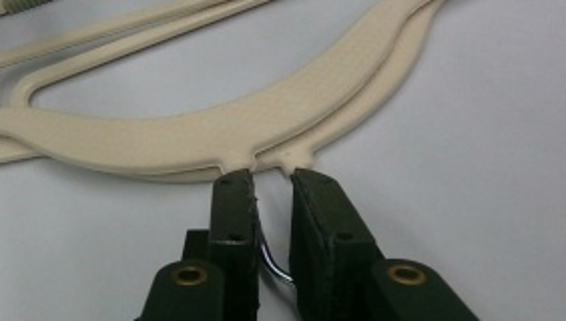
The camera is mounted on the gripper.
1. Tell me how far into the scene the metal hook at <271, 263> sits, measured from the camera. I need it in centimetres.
9.2
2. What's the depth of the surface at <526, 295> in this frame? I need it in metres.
0.104
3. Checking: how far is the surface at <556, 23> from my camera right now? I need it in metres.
0.148
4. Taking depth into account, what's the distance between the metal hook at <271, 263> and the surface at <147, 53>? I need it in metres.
0.097
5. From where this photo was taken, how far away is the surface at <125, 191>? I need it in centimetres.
11.0
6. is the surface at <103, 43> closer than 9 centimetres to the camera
No.
